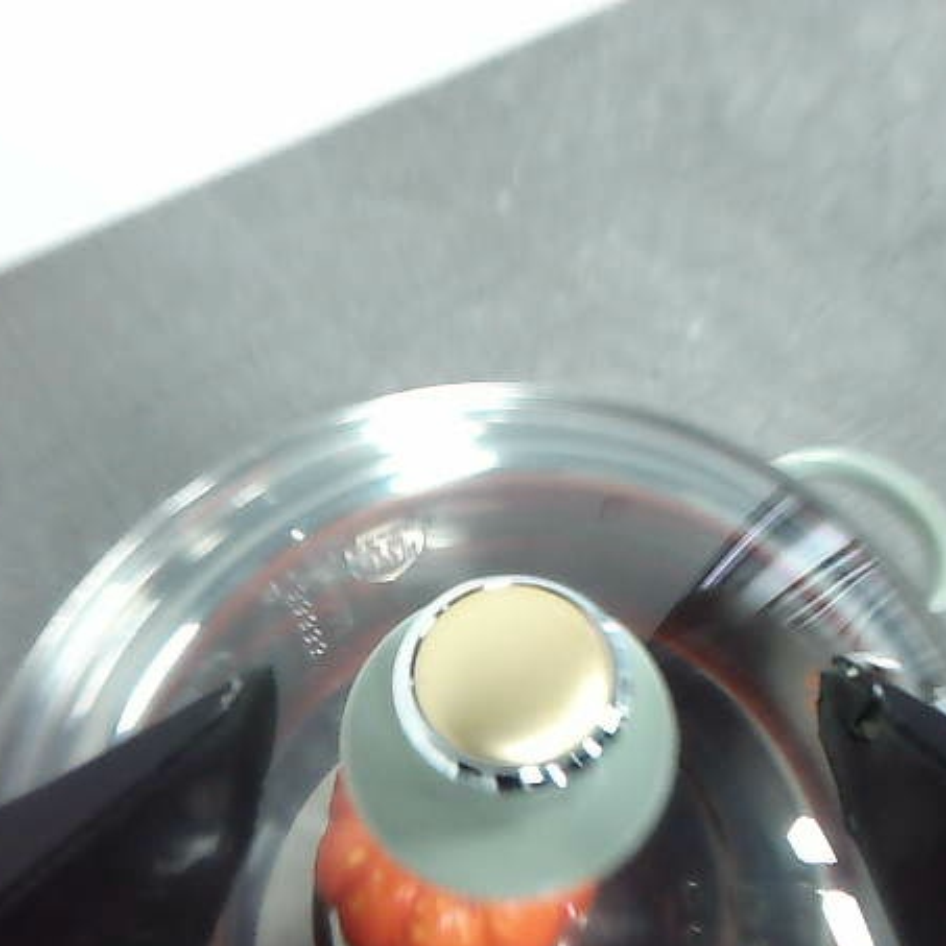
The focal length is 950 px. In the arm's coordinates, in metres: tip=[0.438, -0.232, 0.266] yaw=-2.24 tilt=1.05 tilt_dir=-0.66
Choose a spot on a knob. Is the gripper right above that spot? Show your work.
Knob: pixel (510, 748)
Going straight down, the gripper lands at: (559, 879)
Error right in the image ≈ -0.009 m
Error up in the image ≈ 0.017 m
Image right, in the arm's axes = (cos(yaw), sin(yaw)) = (cos(-2.24), sin(-2.24)) = (-0.620, -0.784)
Image up, in the arm's axes = (-sin(yaw), cos(yaw)) = (0.784, -0.620)
Move = error right × image right + error up × image up = -0.009 × (-0.620, -0.784) + 0.017 × (0.784, -0.620) = (0.019, -0.003) m
New position = tip + move = (0.438, -0.232) + (0.019, -0.003) = (0.457, -0.235) m
Distance to move = √(0.019² + (-0.003)²) = 0.019 m
Lined up (within 0.02 m)? 0.019 < 0.02, so yes
